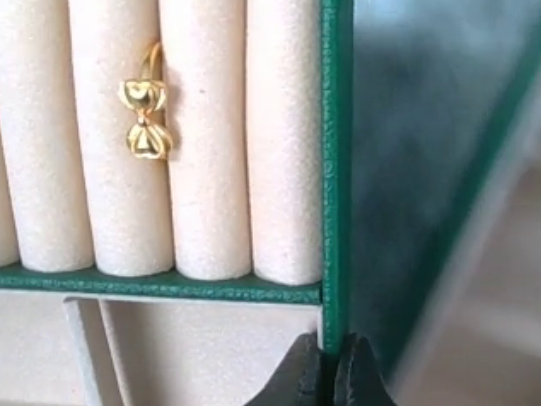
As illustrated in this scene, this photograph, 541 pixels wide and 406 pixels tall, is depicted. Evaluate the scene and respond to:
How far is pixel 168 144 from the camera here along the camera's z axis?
0.416 feet

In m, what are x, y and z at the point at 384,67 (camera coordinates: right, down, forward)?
(0.038, -0.044, 0.222)

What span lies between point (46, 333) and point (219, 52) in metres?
0.08

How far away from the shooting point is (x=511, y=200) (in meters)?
0.22

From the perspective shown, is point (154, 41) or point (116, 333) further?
point (116, 333)

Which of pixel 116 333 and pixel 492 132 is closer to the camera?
pixel 116 333

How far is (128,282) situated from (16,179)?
0.03m

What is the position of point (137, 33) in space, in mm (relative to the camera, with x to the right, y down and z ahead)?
(-23, -30, 126)

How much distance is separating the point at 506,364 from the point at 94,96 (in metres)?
0.17

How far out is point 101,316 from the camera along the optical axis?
0.494 feet

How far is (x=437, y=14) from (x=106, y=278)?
13.7cm

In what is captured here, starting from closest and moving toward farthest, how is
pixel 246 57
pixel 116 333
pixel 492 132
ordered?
pixel 246 57 → pixel 116 333 → pixel 492 132

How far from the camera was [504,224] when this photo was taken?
0.724 ft

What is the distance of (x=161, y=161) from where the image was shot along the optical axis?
13.2 cm

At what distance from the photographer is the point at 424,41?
0.712 feet

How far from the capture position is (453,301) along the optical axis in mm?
230

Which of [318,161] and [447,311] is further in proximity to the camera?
[447,311]

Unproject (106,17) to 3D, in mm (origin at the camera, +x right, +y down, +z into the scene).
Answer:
(-28, -32, 124)

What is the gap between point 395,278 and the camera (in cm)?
23.4

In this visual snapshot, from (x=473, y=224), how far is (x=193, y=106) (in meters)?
0.13

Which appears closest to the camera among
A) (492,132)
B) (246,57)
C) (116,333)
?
(246,57)

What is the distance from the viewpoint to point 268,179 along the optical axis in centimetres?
12.6

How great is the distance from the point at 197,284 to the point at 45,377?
5.5cm
